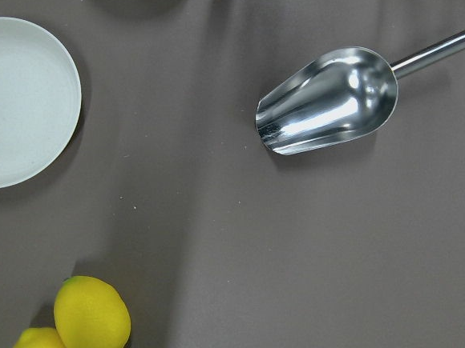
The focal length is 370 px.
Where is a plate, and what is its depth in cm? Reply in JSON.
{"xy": [17, 95], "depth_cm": 43.9}
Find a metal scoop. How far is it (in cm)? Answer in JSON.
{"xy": [341, 98], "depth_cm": 38.9}
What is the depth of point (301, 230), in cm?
40.7
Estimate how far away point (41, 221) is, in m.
0.42
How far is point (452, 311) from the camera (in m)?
0.39
